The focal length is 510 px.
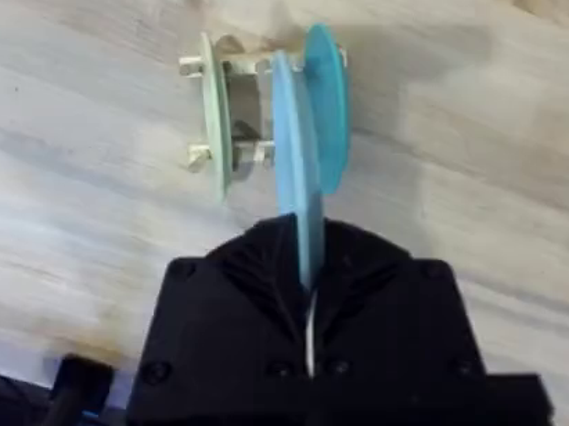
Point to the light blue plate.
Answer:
[291,158]

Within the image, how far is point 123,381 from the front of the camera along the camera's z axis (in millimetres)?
476

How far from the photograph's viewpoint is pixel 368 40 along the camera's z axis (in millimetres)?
390

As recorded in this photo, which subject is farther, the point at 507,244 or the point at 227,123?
the point at 507,244

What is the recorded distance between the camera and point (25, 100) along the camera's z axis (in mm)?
402

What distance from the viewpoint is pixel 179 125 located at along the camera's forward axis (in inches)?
16.08

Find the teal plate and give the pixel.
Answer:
(334, 96)

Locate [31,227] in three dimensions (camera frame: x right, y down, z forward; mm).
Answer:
(-211, 12, 432)

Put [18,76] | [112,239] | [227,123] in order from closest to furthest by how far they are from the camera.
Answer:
1. [227,123]
2. [18,76]
3. [112,239]

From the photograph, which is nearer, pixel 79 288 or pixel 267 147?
pixel 267 147

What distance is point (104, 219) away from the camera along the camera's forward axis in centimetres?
43.1

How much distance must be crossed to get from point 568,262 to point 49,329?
466mm

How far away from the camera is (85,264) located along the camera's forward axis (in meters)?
0.44

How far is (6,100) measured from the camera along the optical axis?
15.81 inches

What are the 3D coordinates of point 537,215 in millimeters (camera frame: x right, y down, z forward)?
(220, 2, 433)

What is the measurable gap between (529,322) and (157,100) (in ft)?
1.26

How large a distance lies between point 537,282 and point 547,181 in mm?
94

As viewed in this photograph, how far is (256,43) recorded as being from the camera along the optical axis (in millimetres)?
390

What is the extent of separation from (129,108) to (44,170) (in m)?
0.09

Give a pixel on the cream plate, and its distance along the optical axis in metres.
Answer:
(213, 115), 0.299 metres
